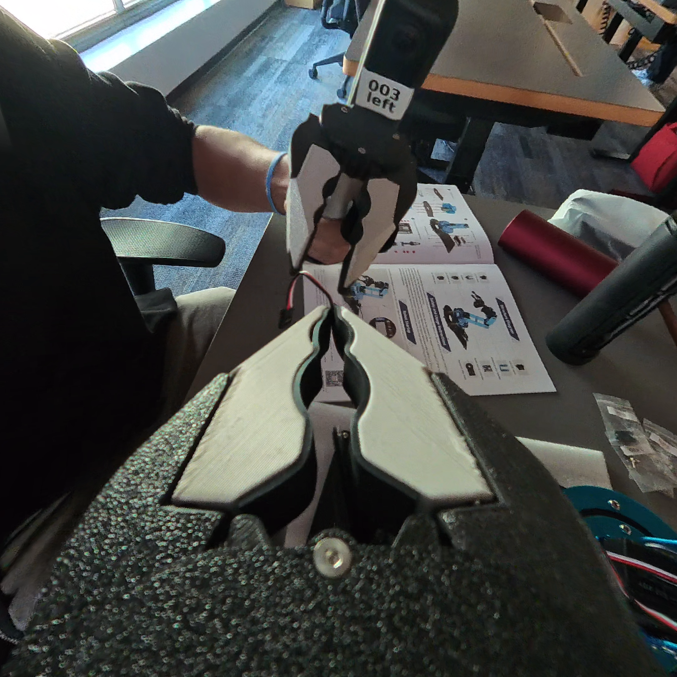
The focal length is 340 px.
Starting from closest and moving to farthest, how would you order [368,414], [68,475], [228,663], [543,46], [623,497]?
[228,663] < [368,414] < [623,497] < [68,475] < [543,46]

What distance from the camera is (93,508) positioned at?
0.06 meters

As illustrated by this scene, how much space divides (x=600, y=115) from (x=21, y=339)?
3.802 ft

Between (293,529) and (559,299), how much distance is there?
17.84 inches

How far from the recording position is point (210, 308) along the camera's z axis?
540 millimetres

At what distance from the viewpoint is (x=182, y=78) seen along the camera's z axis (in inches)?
90.04

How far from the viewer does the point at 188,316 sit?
525mm

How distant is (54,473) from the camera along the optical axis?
1.113 ft

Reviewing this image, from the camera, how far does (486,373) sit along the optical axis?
1.297 ft

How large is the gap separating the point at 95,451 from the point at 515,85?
3.546 ft

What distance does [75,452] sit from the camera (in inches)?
13.92

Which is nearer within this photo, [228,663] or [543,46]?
[228,663]

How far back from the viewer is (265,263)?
47.0cm

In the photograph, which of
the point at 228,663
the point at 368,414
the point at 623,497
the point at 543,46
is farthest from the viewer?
the point at 543,46

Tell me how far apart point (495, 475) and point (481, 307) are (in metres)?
0.42

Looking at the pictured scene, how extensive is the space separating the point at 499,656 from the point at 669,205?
2.83m

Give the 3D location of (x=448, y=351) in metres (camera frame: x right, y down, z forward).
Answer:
(0.134, 0.018, 0.408)

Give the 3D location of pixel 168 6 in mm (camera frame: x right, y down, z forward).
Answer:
(-1176, -2289, 2366)

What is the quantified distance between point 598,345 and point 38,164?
0.59 m

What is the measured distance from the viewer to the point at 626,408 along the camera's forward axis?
0.38 metres

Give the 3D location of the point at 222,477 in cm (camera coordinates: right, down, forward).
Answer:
(-2.3, 2.8, 6.7)

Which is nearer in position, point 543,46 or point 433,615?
point 433,615
